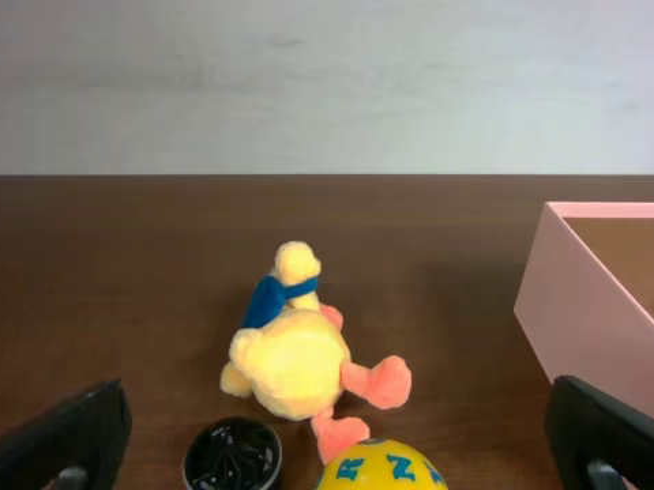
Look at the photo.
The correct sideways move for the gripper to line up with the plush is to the left.
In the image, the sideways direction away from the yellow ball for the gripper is left.
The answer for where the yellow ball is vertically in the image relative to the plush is down.
